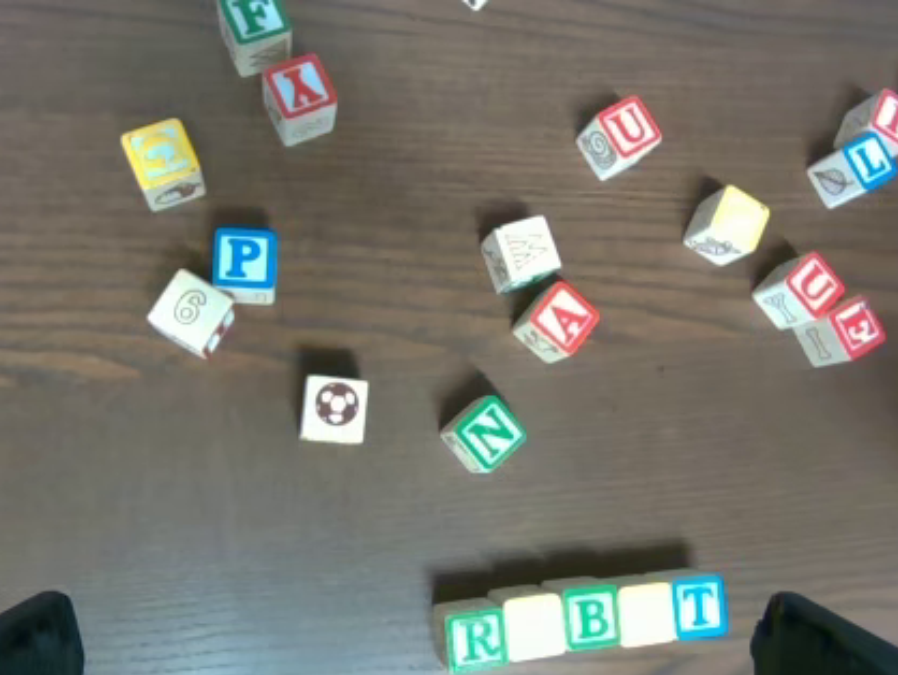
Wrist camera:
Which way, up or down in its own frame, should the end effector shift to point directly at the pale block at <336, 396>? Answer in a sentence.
You'd move down.
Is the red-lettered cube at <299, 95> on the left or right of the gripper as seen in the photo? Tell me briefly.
Left, as far as I can tell.
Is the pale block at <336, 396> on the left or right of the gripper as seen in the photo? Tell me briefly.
Left, as far as I can tell.
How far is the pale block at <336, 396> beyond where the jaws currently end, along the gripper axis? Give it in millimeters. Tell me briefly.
233mm along the approach axis.
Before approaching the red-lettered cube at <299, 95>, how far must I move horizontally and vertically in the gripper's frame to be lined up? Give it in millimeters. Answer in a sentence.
Shift 57mm left and 49mm up.
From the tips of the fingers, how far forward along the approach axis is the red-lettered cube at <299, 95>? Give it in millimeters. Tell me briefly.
About 315mm, forward only.
